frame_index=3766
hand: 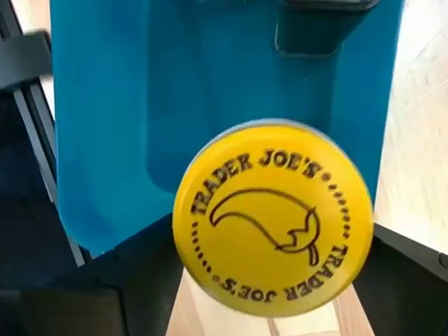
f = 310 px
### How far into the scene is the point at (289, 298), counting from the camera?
0.076 meters.

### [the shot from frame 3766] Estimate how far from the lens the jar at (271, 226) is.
0.073 meters.

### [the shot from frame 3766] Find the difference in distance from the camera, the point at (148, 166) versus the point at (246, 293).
0.114 meters.

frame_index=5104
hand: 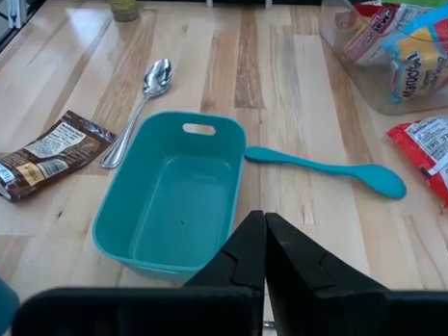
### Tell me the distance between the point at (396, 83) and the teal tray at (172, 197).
0.294 meters.

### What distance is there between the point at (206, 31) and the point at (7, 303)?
0.455 meters.

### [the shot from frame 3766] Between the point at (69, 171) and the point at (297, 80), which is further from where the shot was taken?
The point at (297, 80).

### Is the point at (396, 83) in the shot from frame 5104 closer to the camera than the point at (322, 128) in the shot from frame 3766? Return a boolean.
False

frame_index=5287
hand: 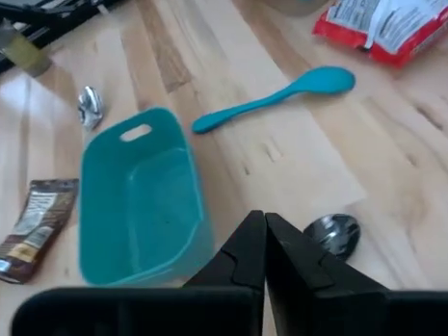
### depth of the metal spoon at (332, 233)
0.226 meters.

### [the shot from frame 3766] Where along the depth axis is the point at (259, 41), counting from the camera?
0.168 meters.

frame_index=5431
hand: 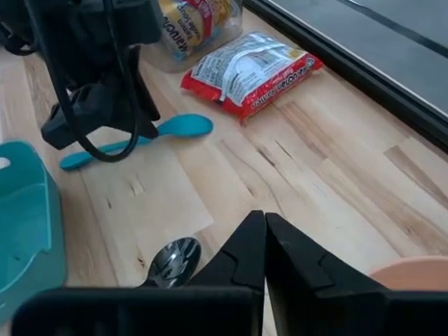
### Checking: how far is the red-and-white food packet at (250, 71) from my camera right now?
0.348 meters.

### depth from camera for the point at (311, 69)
0.383 meters.

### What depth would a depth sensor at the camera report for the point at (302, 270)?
0.064 meters.

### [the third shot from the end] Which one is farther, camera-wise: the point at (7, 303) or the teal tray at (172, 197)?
The teal tray at (172, 197).

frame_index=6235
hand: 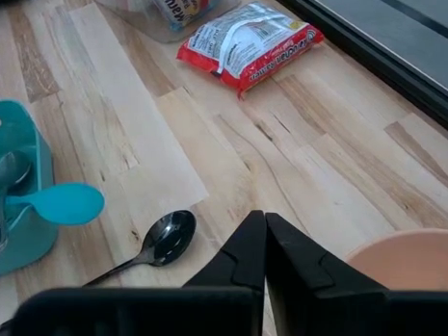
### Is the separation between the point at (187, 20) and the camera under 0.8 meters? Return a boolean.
True

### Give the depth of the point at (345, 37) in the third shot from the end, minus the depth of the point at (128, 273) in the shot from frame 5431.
0.044 meters.

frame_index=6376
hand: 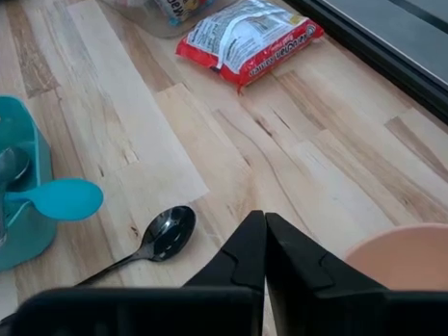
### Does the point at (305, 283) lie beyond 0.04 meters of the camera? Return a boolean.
True

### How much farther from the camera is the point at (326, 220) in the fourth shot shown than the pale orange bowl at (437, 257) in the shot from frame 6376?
0.100 meters.

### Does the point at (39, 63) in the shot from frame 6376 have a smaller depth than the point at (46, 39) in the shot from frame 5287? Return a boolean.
True

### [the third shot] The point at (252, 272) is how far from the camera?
0.063 meters.

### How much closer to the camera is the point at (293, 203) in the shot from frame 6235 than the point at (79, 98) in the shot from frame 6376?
0.106 meters.

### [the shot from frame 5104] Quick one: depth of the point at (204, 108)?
0.407 meters.

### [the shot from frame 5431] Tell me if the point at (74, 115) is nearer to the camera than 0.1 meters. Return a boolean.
False

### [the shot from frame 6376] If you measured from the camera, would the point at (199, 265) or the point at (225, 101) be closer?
The point at (199, 265).

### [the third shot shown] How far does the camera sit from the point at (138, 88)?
0.429 meters.

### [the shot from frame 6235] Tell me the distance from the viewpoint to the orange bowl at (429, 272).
0.178 meters.

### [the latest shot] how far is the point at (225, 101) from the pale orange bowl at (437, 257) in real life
0.243 meters.

